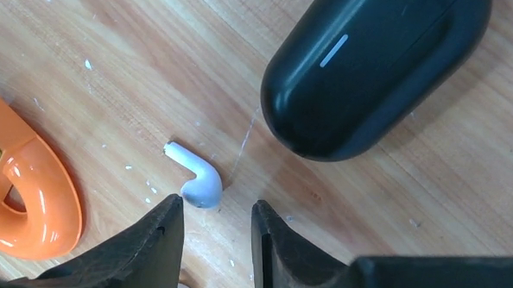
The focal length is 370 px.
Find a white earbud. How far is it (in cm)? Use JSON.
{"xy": [203, 188], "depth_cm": 15.1}
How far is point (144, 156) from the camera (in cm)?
16.3
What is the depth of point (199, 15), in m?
0.126
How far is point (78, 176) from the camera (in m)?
0.185
